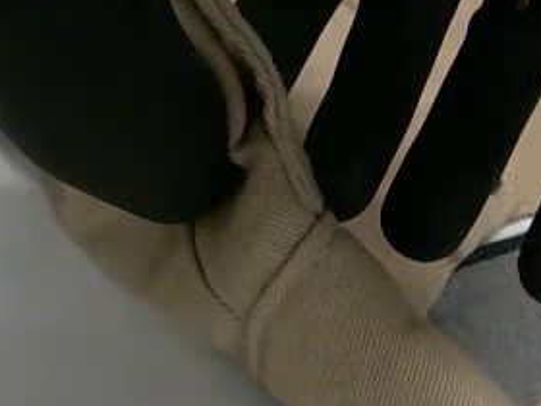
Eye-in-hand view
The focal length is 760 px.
how far away is the surface at (377, 372) from the camera in this shot
No need to be exact. Answer: 5 inches.
Report the depth value at the surface at (39, 236). No need to be exact. Answer: It's about 5 inches away.
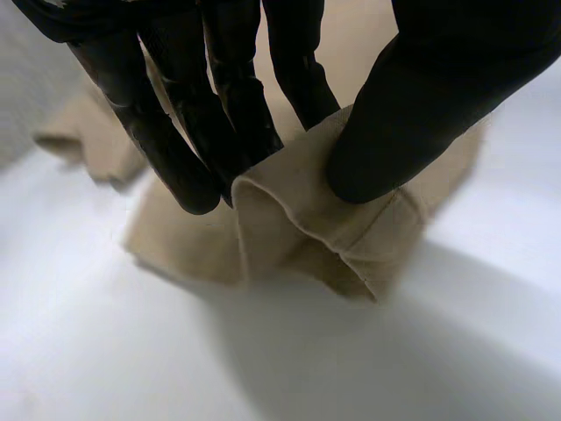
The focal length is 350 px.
how far away is the surface at (30, 80) from the camera in this shot
No need to be exact. Answer: 23 inches.
Report the depth value at the surface at (14, 146). No need to be exact. Answer: It's about 24 inches away.
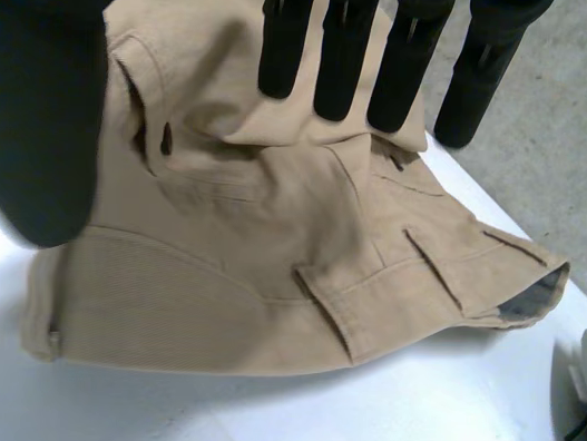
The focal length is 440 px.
how far away is the surface at (482, 192) from the camera in this shot
No need to be exact. Answer: 24 inches.
Report the depth value at the surface at (311, 226). No need to be exact. Answer: It's about 9 inches away.
